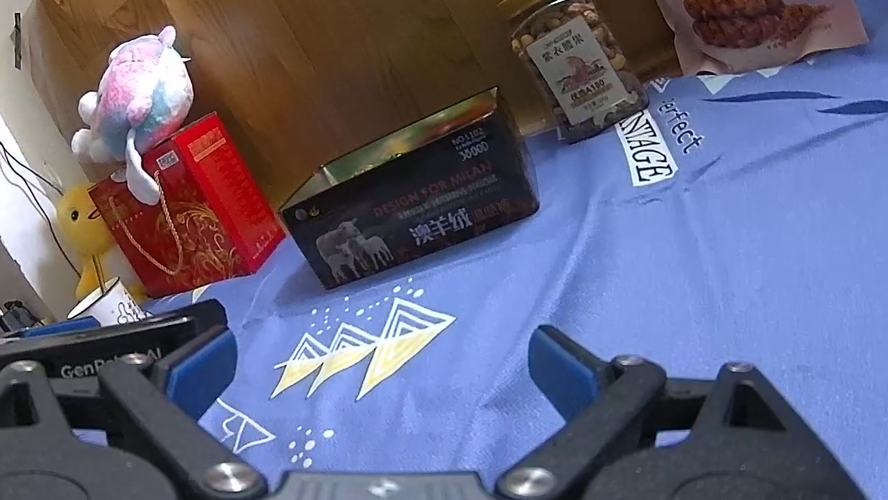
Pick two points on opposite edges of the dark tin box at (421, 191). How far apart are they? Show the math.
Physical span: about 20.6 cm
Edges: (300, 246), (523, 145)
Span in the image = sqrt((523 - 300)^2 + (246 - 145)^2) = 245 px
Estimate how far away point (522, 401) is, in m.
0.216
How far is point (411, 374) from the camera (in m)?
0.286
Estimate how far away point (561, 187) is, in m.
0.388
